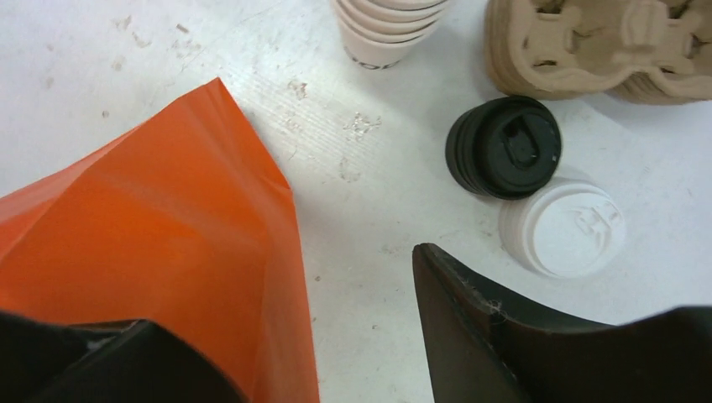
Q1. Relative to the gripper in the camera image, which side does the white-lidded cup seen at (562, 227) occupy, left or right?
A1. right

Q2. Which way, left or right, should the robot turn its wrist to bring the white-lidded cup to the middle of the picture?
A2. right

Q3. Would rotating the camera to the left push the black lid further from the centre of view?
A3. yes

